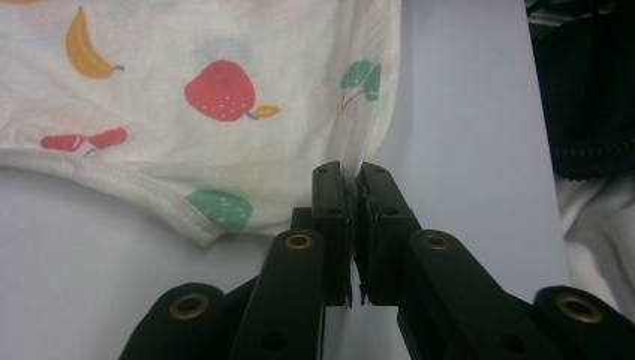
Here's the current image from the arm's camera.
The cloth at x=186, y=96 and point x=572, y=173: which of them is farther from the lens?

Point x=572, y=173 is further away.

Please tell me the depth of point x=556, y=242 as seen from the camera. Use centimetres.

Depth: 12.3cm.

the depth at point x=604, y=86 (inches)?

I'd estimate 6.9in.

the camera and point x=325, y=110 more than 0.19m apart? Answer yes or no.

No

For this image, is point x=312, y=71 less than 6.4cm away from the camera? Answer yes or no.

No

